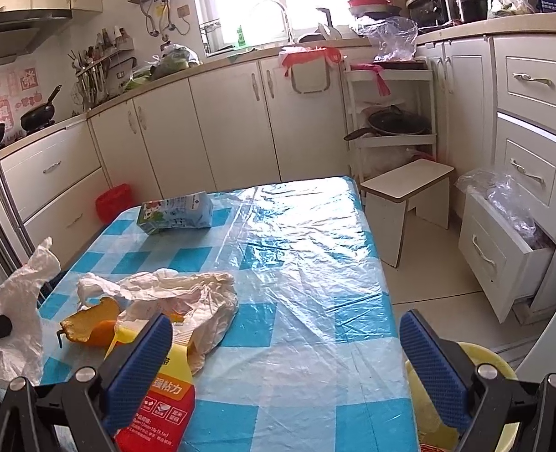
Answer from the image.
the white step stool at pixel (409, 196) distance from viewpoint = 77.5 cm
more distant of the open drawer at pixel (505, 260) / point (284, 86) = Point (284, 86)
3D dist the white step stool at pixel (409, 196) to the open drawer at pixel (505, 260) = 35.6 cm
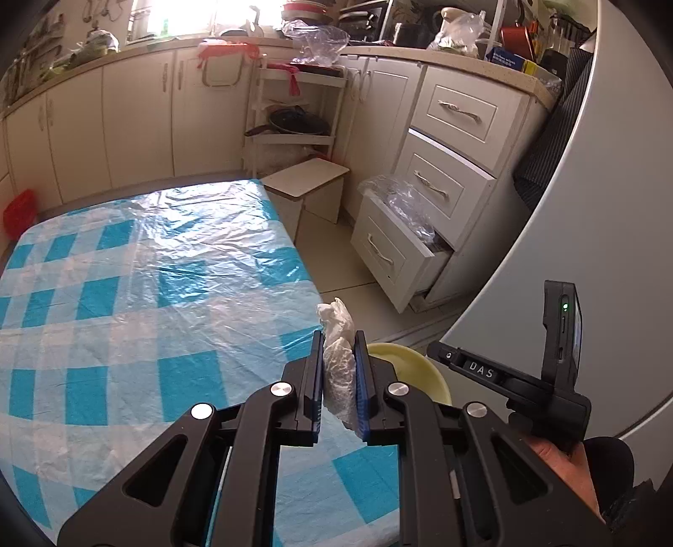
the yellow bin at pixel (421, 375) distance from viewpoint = 43.2 cm
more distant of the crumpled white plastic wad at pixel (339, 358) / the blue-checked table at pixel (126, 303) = The blue-checked table
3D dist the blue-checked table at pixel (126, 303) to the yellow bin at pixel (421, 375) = 46.4 cm
